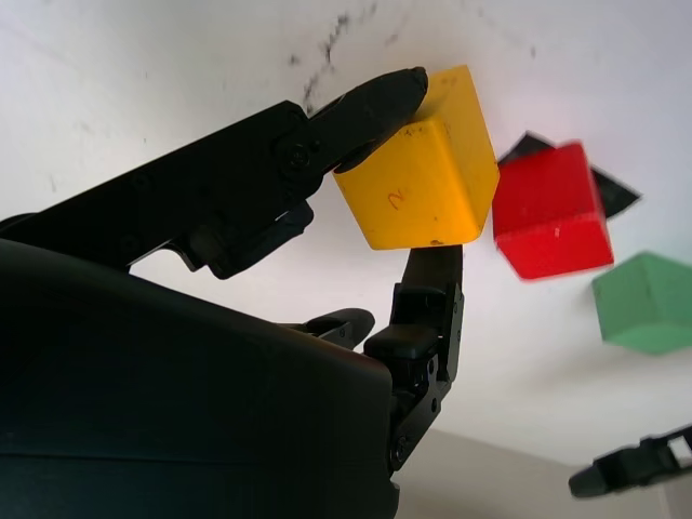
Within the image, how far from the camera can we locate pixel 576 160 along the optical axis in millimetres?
206

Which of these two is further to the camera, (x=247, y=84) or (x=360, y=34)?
(x=247, y=84)

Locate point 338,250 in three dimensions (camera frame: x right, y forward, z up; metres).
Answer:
(-0.012, 0.328, 0.008)

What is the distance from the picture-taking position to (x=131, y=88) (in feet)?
0.73

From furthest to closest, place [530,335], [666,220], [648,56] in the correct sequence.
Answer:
[530,335]
[666,220]
[648,56]

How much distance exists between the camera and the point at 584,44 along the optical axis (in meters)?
0.17

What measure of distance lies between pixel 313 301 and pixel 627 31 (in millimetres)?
313

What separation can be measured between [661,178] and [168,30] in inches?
10.22

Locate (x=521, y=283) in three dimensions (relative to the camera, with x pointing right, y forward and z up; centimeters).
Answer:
(13.1, 33.4, -1.8)

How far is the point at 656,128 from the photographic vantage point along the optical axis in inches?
7.89

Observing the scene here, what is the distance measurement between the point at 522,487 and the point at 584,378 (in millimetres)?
550

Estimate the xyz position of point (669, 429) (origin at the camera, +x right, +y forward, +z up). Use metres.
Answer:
(0.456, 0.611, -0.245)

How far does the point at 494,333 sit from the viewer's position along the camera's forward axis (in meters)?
0.42

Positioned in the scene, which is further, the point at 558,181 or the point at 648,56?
the point at 558,181

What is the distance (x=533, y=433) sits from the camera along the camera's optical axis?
0.74m

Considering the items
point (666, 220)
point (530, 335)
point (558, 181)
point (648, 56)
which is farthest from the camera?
point (530, 335)

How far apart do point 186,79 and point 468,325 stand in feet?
1.04

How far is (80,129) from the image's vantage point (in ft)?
0.84

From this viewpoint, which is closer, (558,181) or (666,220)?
(558,181)

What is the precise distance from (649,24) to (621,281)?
6.97 inches

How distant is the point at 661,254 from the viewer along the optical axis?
279mm

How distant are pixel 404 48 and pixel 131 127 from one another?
16.6 centimetres

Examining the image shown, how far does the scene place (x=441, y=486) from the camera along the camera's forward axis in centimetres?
85.7
